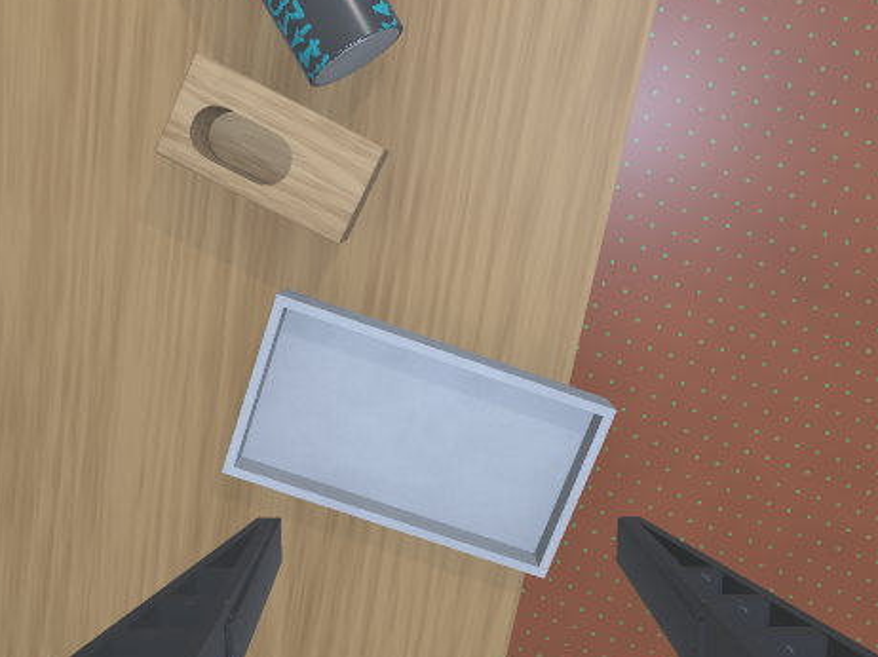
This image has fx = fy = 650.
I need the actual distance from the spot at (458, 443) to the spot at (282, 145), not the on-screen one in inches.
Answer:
5
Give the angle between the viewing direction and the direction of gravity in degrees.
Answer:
12
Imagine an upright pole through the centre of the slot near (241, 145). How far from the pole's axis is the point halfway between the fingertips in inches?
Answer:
4
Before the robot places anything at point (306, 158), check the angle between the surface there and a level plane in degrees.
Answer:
0
